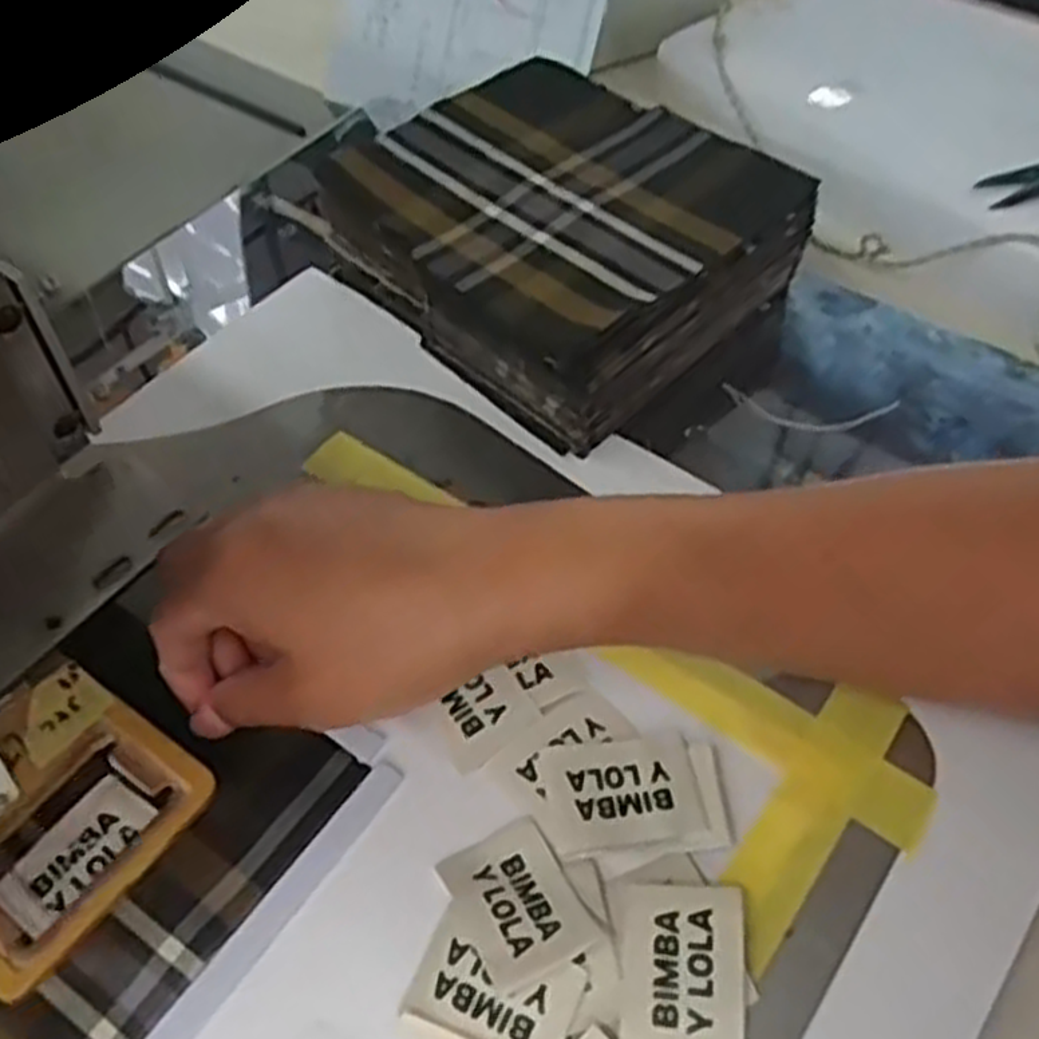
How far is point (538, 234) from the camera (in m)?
0.43
